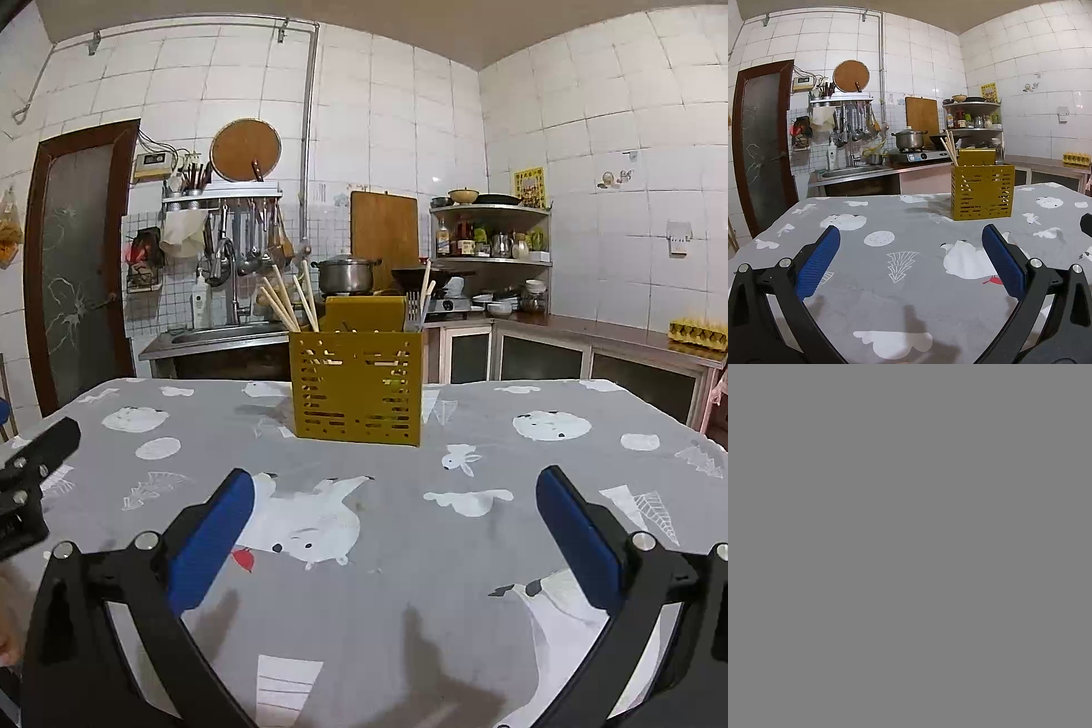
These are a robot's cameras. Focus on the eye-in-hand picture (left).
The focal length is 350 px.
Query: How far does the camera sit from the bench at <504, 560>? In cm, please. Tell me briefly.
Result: It's 19.6 cm away.
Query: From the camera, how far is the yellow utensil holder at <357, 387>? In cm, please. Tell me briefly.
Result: It's 38.6 cm away.
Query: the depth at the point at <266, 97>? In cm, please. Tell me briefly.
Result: Somewhere near 140.3 cm.
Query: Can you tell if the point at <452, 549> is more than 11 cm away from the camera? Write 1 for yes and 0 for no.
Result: 1
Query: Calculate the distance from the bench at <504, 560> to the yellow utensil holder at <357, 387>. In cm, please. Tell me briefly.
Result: Around 24.2 cm, point to point.
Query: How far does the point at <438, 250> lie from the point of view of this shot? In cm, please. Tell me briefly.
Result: Estimated at 201.7 cm.
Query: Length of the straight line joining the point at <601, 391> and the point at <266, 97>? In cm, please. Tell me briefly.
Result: I get 199.6 cm.
